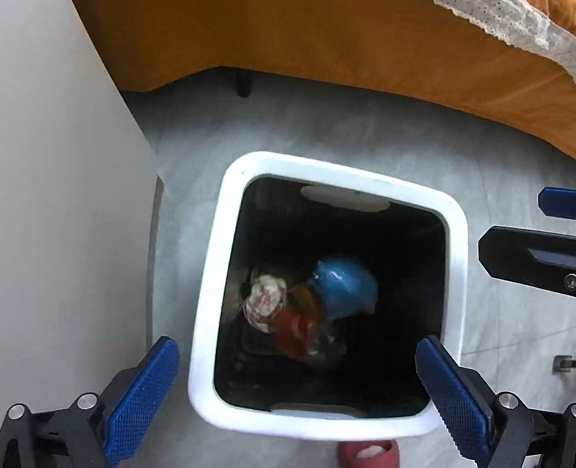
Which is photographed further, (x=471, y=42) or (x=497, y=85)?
(x=497, y=85)

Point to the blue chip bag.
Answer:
(347, 286)

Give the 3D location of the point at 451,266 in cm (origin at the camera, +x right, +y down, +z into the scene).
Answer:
(13.6, 2.5, 21.5)

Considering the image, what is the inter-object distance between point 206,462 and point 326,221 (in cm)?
46.9

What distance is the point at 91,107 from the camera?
217 mm

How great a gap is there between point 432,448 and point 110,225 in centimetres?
69.1

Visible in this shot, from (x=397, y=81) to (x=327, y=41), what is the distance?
0.15 m

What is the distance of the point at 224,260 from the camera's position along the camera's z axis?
19.8 cm

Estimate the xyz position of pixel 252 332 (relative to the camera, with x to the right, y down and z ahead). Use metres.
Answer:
(-0.053, 0.144, 0.411)

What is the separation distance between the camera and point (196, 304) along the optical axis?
470 millimetres

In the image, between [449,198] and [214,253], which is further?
[449,198]

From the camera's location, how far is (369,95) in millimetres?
621

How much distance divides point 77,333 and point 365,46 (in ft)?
1.68

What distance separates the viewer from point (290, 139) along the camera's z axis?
1.859 feet

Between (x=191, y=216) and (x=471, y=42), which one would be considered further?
(x=191, y=216)

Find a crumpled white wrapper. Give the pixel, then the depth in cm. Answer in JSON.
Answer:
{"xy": [264, 301], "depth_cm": 41.3}

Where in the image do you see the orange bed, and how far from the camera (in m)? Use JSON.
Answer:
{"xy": [389, 39], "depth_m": 0.343}

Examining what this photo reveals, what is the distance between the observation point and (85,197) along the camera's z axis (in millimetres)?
229

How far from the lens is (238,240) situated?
0.23 meters

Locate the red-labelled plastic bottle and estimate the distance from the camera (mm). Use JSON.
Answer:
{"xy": [302, 333], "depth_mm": 400}

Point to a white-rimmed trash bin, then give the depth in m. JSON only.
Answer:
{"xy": [209, 305], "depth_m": 0.189}

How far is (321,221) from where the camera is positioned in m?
0.30
